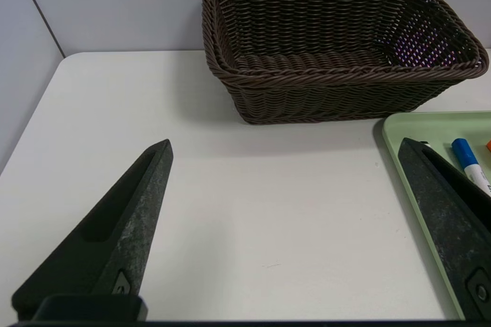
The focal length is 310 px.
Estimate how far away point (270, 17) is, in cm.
41.8
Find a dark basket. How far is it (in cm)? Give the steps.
Pixel: (336, 95)
Edges: (205, 55), (487, 55)
Apparent size = 487 − 205 = 282 px
Actual size ≈ 29.2 cm
Depth = focal length × actual size / apparent size = 310 × 29.2 / 282 = 32.1 cm
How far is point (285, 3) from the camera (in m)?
0.407
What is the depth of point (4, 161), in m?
0.336
